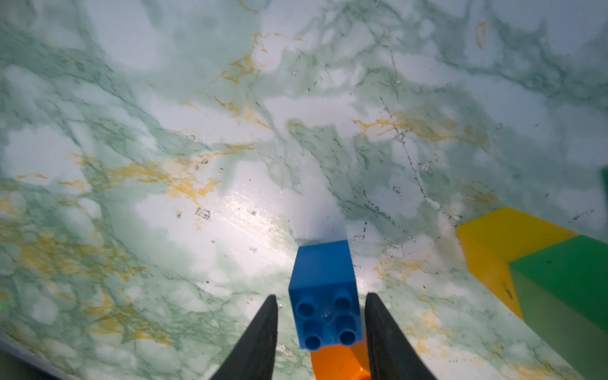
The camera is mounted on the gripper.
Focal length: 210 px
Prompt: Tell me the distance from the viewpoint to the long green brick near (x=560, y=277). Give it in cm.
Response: 8.1 centimetres

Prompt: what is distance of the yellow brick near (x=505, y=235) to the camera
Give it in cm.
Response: 11.0 centimetres

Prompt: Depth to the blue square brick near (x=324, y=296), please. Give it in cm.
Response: 9.6 centimetres

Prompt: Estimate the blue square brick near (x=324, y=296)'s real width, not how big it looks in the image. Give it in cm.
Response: 3.1 centimetres

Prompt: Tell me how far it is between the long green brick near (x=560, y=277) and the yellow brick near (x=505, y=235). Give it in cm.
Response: 3.0 centimetres

